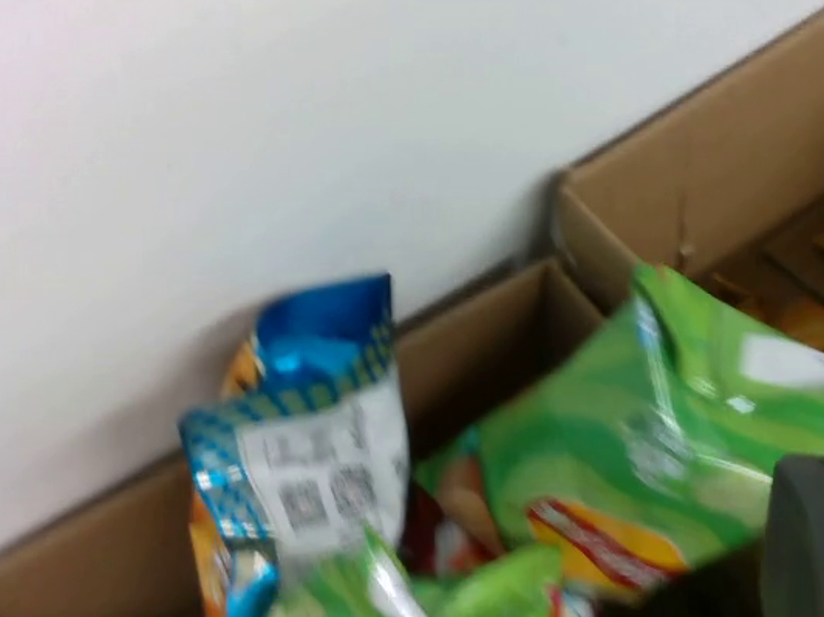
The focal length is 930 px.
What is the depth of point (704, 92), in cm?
50.0
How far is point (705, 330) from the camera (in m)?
0.36
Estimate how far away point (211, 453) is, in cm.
36.9
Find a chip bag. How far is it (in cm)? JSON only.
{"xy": [359, 600], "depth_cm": 32.7}
